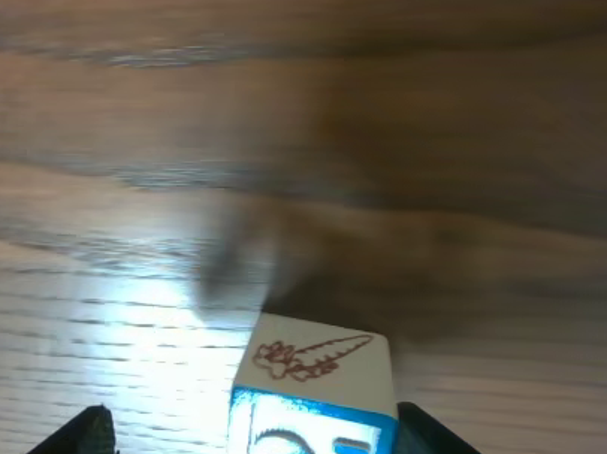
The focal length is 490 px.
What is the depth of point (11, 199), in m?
0.115
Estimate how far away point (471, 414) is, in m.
0.109
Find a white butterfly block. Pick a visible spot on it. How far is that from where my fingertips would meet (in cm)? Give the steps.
Where the fingertips would meet: pixel (242, 443), depth ~ 9.5 cm
White butterfly block: pixel (313, 417), depth ~ 8.3 cm
Forward = object depth - fingertip depth = 8.3 - 9.5 = -1.2 cm
Right of the fingertips ~ 1.2 cm
Down from the fingertips ~ -0.9 cm
Straight-line distance = sqrt(forward**2 + right**2 + down**2) = sqrt((-1.2)**2 + 1.2**2 + (-0.9)**2) = 1.9 cm
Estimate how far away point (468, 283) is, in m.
0.100
